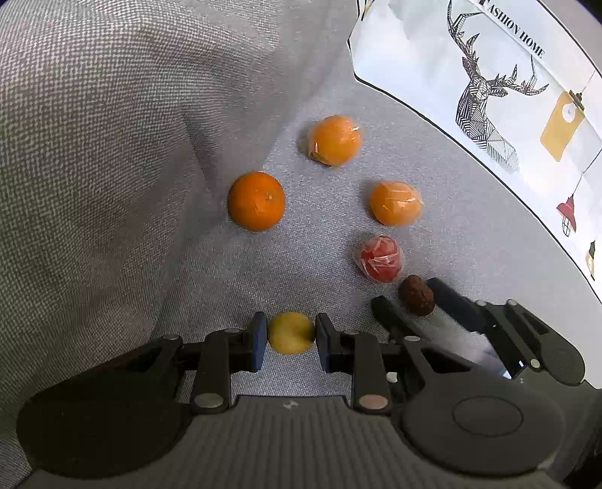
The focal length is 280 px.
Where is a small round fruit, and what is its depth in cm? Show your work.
Position in the image: (256, 199)
Edges: (256, 172), (256, 231)
Span in the image = 231 - 172 = 59 px
Real span ~ 3.7 cm
Distance = focal length * real span / span in the image = 280 * 3.7 / 59 = 17.6 cm
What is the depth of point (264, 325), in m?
0.135
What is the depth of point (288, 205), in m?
0.198
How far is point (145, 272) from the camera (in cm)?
11.1
